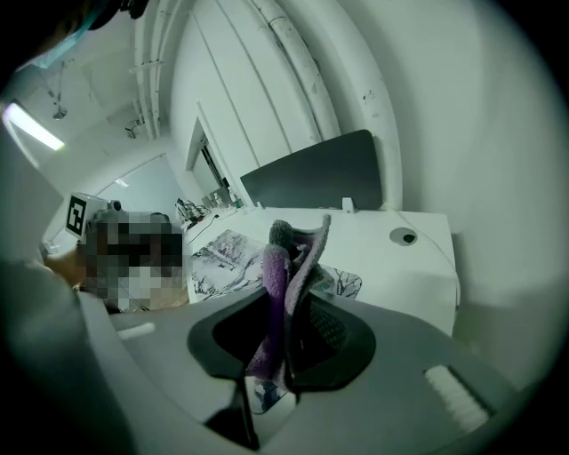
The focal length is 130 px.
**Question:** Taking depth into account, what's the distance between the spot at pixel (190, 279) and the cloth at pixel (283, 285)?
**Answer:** Around 569 mm.

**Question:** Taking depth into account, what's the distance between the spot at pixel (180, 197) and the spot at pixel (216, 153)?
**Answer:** Around 2266 mm.

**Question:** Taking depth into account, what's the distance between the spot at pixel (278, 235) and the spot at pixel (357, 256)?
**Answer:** Around 250 mm.

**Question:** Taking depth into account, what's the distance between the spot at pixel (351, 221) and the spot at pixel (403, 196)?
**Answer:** Around 187 mm.

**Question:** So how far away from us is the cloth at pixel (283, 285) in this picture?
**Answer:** Close to 95 mm.

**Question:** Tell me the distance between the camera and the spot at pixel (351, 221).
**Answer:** 405 mm, roughly.

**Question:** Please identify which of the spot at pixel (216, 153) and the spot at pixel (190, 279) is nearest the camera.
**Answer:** the spot at pixel (190, 279)

